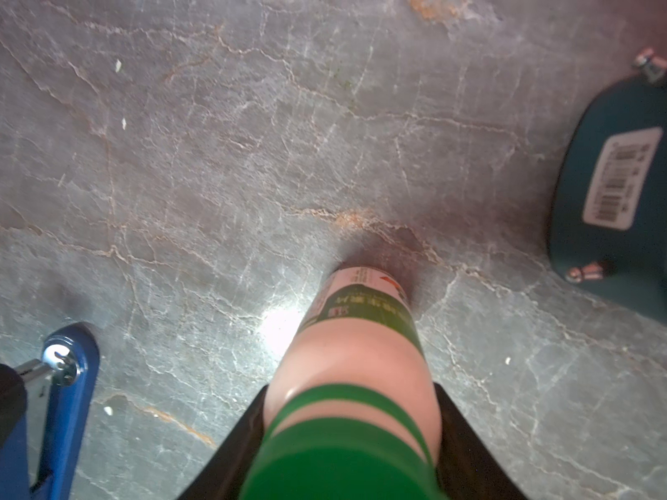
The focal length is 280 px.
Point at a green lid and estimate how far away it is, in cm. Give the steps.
Pixel: (338, 459)
Edge pixels: (255, 458), (420, 458)
Size in pixels = 420 - 255 = 165 px
Real size ≈ 3.3 cm
Depth = focal length * real size / size in pixels = 280 * 3.3 / 165 = 5.6 cm
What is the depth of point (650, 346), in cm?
13.7
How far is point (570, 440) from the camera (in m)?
0.150
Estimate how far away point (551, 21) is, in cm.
12.4
